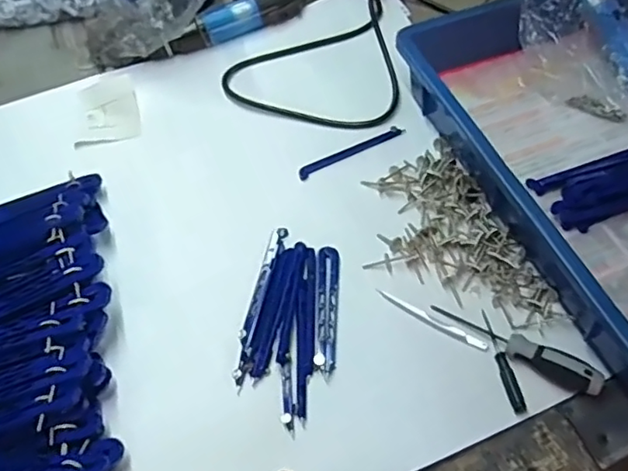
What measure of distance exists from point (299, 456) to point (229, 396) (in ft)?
0.26

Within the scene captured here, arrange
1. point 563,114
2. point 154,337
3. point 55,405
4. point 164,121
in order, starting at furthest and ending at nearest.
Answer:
point 164,121
point 563,114
point 154,337
point 55,405

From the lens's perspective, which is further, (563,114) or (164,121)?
(164,121)

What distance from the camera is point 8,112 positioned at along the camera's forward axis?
712 mm

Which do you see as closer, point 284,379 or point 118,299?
point 284,379

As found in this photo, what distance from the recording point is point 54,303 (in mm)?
509

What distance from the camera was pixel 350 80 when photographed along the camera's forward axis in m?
0.69

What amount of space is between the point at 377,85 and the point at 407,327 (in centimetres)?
30.8

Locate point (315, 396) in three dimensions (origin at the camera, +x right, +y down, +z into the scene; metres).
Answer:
(0.002, 0.133, 0.476)

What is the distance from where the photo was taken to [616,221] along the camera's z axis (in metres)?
0.52

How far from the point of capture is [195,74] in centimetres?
71.7

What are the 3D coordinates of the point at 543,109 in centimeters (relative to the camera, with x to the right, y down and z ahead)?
(25.9, -14.2, 62.5)

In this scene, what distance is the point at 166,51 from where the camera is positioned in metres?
0.74

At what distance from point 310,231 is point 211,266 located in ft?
0.33

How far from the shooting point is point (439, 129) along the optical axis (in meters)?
0.62

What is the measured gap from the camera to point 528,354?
45.9 cm

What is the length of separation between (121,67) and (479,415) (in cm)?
58.4

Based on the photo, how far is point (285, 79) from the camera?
0.71m

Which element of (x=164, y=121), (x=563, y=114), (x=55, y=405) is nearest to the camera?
(x=55, y=405)

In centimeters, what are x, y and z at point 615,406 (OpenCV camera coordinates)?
(24.0, 13.6, 43.7)

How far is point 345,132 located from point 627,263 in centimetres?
32.5

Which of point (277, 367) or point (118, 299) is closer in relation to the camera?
point (277, 367)

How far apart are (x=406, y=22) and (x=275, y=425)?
21.14 inches
